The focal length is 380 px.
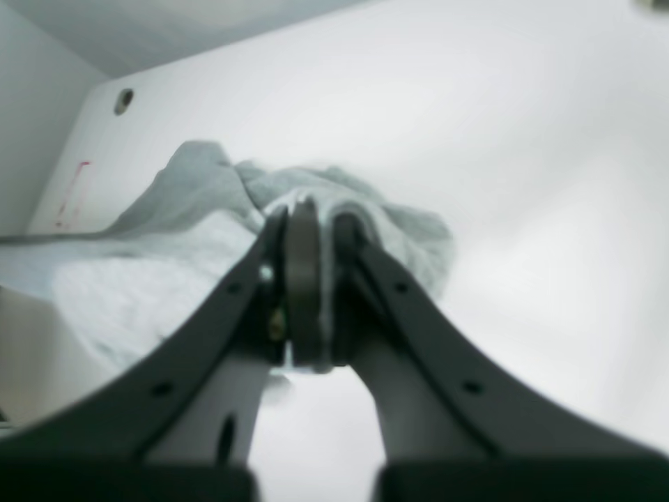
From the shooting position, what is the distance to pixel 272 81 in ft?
1.686

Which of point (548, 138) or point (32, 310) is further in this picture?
point (32, 310)

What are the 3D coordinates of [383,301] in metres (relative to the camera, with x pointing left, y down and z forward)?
(-0.010, 0.011, 0.081)

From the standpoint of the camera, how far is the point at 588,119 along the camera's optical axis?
1.003 ft

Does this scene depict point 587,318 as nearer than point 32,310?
Yes

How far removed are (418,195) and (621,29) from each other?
0.211 metres

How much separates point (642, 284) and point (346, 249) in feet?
0.823

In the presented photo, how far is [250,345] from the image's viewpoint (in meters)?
0.081

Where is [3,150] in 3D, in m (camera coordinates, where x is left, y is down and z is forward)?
(0.686, -0.208, 0.760)

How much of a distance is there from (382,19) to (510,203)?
289 millimetres

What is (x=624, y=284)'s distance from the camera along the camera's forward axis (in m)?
0.257

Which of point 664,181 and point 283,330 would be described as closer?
point 283,330

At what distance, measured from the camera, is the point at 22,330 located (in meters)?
0.641

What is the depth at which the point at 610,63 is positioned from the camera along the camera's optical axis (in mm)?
315

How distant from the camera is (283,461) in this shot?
339 millimetres

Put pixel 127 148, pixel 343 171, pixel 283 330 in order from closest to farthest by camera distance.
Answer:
1. pixel 283 330
2. pixel 343 171
3. pixel 127 148

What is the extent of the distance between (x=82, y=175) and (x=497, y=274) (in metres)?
0.726

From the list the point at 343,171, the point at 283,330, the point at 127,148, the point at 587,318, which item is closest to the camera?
the point at 283,330

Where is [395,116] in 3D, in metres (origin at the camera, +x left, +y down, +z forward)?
(-0.062, -0.138, 0.395)

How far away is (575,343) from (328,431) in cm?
20.4

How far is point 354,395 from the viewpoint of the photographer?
1.078 ft

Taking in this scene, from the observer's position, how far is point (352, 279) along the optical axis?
9.3cm

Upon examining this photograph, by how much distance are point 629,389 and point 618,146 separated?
0.563 feet
